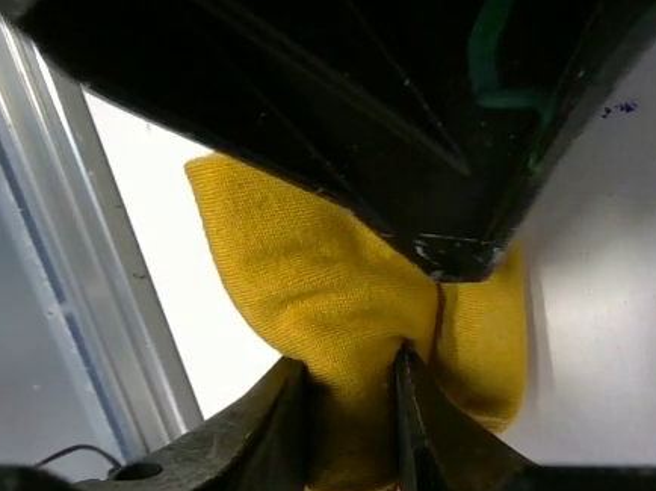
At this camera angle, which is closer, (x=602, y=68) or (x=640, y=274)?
(x=602, y=68)

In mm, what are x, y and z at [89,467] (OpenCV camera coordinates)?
(-138, 129, 347)

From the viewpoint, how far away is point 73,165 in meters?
0.242

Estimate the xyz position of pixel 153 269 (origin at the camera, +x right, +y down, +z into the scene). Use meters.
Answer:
(-0.066, 0.010, 0.232)

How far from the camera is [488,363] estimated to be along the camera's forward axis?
12.7 cm

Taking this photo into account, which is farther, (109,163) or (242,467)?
(109,163)

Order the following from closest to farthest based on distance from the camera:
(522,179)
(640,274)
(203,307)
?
(522,179), (640,274), (203,307)

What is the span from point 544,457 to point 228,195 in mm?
96

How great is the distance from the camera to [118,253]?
24.5cm

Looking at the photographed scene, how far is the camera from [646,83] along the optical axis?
0.100m

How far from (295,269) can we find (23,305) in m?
0.257

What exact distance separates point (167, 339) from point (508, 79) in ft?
0.684

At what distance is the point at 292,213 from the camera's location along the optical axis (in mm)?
122

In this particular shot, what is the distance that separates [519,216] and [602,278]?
45 mm

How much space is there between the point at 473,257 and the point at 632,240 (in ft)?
0.128

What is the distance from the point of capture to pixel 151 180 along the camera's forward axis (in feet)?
0.697

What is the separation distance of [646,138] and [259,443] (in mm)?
84

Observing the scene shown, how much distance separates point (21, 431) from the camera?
41.9 centimetres

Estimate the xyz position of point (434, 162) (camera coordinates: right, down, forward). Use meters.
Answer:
(0.014, -0.011, 0.077)

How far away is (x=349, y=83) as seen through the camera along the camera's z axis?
0.211 ft

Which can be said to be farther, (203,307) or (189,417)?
(189,417)

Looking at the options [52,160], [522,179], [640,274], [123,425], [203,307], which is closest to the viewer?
[522,179]

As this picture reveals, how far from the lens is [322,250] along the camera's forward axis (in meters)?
0.123
